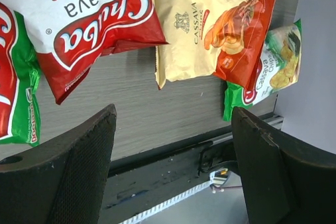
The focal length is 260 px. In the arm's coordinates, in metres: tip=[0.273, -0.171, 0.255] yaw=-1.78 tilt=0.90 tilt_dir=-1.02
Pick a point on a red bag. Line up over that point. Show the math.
Red bag: at (82, 2)
Where the gripper would land: (66, 57)
Gap right in the image ≈ 0.017 m
Gap up in the image ≈ 0.055 m
Image right, in the arm's axes = (cos(yaw), sin(yaw)) = (cos(-1.78), sin(-1.78)) = (-0.208, -0.978)
Image up, in the arm's axes = (-sin(yaw), cos(yaw)) = (0.978, -0.208)
Move = gap right × image right + gap up × image up = 0.017 × (-0.208, -0.978) + 0.055 × (0.978, -0.208) = (0.050, -0.028) m
New position = tip + move = (0.273, -0.171) + (0.050, -0.028) = (0.323, -0.199) m
Distance to move = √(0.050² + (-0.028)²) = 0.057 m
Lined up already (within 0.02 m)? 0.057 ≥ 0.02, so no
